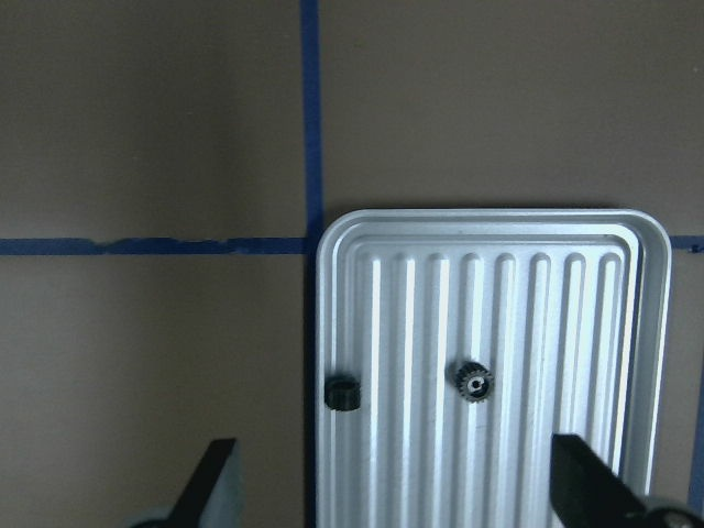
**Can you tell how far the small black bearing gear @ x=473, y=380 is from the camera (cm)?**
Roughly 29.9cm.

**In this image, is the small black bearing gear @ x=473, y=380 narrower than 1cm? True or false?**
False.

